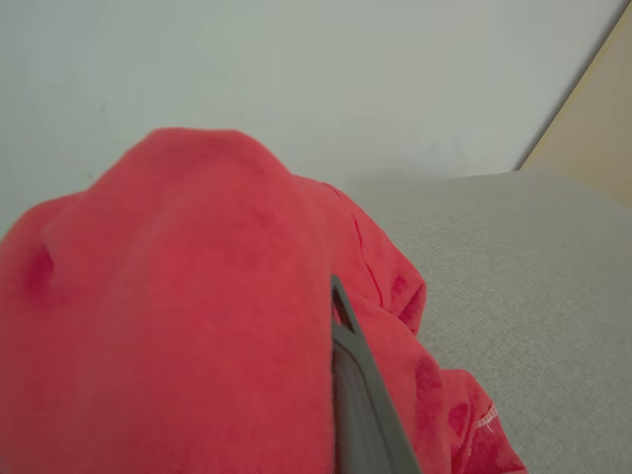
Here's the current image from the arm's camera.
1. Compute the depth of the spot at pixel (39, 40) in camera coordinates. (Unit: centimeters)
roughly 32.5 cm
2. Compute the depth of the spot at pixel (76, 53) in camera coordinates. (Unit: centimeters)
roughly 34.7 cm
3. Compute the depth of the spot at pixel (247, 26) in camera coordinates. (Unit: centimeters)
roughly 40.9 cm
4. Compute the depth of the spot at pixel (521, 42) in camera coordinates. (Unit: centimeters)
roughly 60.8 cm
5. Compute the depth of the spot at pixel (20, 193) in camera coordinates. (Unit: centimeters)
roughly 39.9 cm
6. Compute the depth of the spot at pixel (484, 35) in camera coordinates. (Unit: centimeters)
roughly 57.7 cm
